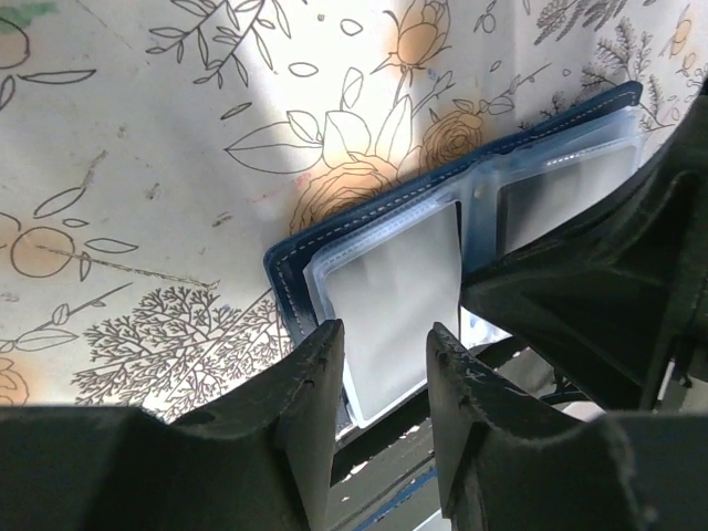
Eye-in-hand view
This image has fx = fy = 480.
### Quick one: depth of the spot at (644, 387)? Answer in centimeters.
12.5

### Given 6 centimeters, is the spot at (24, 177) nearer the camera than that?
No.

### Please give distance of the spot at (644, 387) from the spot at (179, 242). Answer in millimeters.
130

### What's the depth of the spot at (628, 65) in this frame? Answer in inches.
7.0

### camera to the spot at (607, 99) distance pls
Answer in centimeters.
17.7

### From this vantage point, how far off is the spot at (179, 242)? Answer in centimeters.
12.3

